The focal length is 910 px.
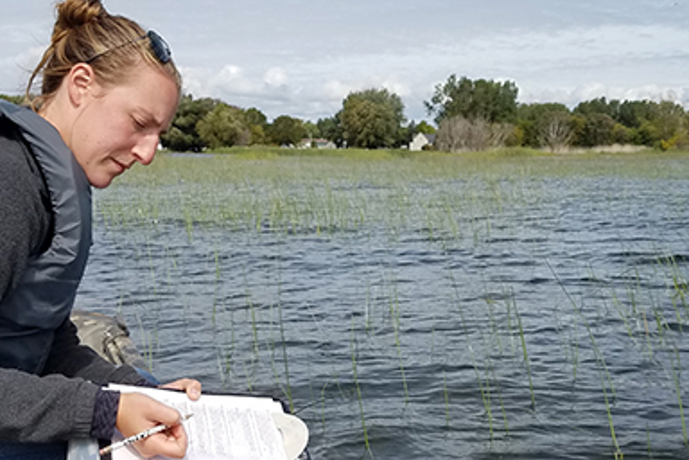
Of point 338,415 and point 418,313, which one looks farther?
point 418,313

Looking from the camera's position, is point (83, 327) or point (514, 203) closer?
point (83, 327)

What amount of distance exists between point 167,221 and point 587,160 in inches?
1495

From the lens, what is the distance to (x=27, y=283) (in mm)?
2152

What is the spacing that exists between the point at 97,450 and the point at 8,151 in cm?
74

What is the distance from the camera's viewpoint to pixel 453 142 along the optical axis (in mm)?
68919

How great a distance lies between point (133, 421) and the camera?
2110mm

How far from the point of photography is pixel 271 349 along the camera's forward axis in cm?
731

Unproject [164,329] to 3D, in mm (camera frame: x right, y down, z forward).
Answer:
(-1616, 891, 8072)

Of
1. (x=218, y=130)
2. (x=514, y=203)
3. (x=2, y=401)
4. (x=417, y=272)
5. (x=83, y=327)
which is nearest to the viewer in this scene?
(x=2, y=401)

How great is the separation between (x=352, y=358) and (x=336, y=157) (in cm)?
4790

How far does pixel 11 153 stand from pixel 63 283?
0.35 metres

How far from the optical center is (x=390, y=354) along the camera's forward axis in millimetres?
7300

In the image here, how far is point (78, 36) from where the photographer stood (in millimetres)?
2371

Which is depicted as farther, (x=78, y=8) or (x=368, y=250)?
(x=368, y=250)

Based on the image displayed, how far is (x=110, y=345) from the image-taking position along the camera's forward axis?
4.02 metres

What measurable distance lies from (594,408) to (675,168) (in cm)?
3524

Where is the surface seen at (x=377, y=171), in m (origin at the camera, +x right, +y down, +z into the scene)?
(1.22, -2.17, 34.56)

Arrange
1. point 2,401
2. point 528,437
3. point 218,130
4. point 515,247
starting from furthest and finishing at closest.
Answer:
point 218,130, point 515,247, point 528,437, point 2,401

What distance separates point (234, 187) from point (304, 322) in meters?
15.9

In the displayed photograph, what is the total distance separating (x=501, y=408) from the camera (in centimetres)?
602

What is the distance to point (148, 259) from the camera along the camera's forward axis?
39.1 feet

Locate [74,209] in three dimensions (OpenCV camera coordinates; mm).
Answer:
(-651, -51, 2169)
